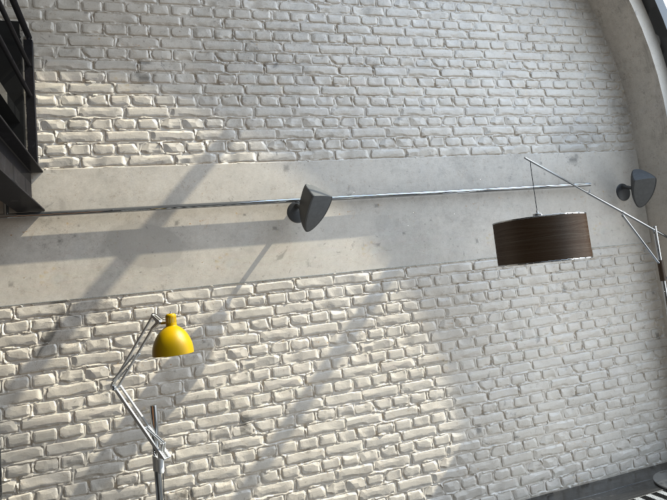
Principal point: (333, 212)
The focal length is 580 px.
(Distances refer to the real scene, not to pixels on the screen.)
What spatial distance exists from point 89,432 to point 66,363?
0.42 meters

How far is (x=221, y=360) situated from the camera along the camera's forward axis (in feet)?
11.7

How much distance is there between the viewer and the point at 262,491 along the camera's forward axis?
3.54 meters

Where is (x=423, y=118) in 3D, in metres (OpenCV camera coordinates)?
(0.66, -0.70, 4.27)

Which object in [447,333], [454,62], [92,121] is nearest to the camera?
[92,121]

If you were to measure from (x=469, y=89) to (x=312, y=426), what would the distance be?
2.70 m

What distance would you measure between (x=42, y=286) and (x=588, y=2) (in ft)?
15.6

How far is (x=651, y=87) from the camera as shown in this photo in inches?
184

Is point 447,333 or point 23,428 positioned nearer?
point 23,428

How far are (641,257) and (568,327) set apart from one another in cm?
95

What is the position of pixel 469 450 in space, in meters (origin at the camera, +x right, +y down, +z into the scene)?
(0.95, 1.66, 4.02)

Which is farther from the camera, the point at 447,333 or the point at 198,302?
the point at 447,333

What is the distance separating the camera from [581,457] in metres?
4.29

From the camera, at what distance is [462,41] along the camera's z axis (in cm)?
448

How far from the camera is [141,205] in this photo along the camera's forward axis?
3.55 meters

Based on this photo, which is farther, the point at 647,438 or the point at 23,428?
the point at 647,438

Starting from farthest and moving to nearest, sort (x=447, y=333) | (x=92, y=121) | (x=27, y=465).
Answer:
(x=447, y=333) > (x=92, y=121) > (x=27, y=465)

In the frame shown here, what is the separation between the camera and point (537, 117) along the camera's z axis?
4.60 meters

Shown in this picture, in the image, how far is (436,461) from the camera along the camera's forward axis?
155 inches

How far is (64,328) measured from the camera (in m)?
3.32

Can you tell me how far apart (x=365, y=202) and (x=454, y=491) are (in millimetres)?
2072

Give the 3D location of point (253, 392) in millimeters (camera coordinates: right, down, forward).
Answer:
(-504, 1126, 3609)

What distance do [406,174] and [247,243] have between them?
126 centimetres
